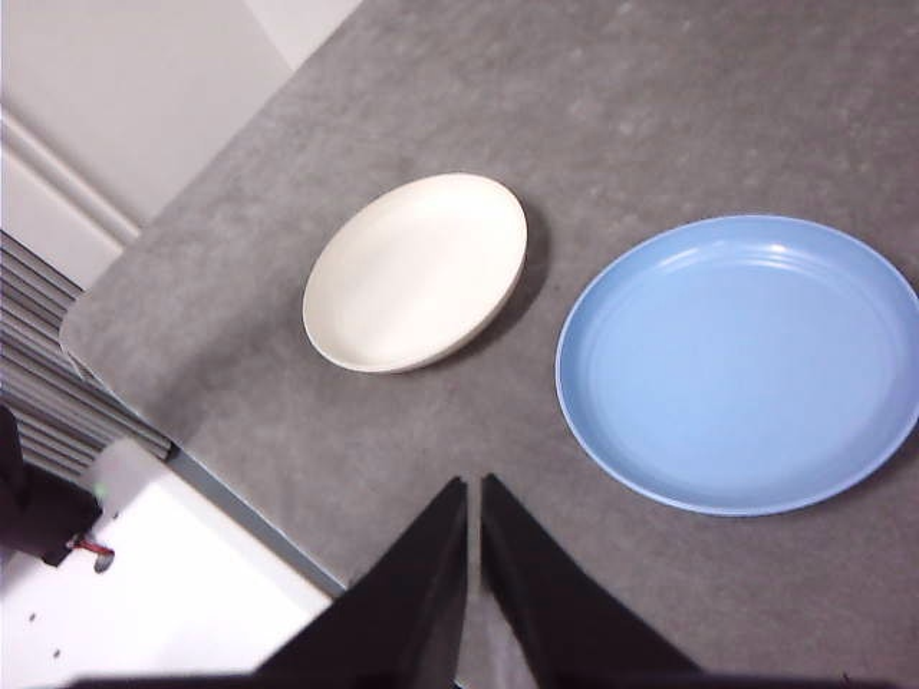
What forward distance along the tool axis separates the fingertips from the white plate near (418, 272)? Tell me briefly.

Around 42.3 cm to go.

Is the target, the white plate near (418, 272), left or right of where the fingers are? Answer in a sentence.

Pretty sure it's left.

Along the line the hand is pointing, how far ahead of the fingertips does the blue plate near (738, 361) lie? Tell me briefly.

Still 25.0 cm.

I'm aiming for the blue plate near (738, 361): left or right from here? Tell me briefly.

Right, that's it.

